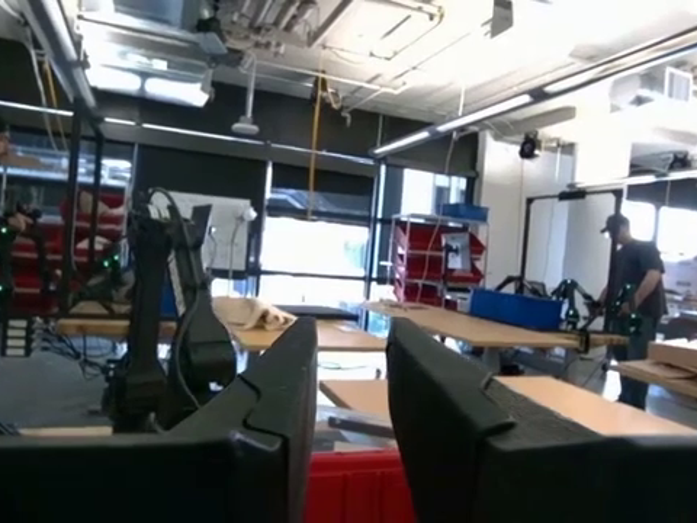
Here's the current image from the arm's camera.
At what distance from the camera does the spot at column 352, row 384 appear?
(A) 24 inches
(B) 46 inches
B
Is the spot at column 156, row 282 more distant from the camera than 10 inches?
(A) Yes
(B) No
A
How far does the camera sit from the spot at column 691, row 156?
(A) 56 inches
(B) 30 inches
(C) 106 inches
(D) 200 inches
D
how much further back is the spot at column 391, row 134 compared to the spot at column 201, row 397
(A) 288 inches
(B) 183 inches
B
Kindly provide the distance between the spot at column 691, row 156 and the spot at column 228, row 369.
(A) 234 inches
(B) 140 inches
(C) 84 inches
A
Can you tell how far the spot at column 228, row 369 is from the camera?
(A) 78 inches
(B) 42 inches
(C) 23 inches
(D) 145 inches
C
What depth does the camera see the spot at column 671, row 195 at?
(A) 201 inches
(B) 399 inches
A
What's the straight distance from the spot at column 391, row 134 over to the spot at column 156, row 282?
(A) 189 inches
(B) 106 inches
A
